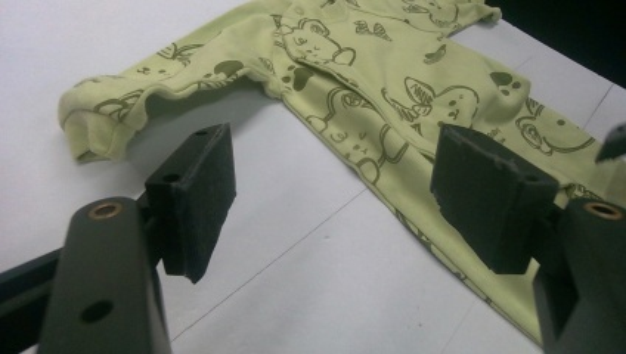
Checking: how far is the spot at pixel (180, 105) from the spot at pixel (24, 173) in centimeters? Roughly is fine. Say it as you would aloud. Nine centimetres.
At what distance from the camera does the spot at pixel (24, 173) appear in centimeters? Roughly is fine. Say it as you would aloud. Seventeen centimetres.
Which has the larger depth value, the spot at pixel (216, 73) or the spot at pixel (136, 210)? The spot at pixel (216, 73).
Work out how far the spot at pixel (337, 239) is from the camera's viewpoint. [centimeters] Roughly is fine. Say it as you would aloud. Nineteen centimetres.
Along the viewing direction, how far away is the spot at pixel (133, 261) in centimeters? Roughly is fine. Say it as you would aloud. Six centimetres.
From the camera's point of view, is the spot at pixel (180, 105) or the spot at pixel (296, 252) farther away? The spot at pixel (180, 105).
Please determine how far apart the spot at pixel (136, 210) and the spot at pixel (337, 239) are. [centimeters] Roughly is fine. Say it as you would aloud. Thirteen centimetres.
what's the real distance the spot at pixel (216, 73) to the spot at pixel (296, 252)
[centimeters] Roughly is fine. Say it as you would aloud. Twelve centimetres.
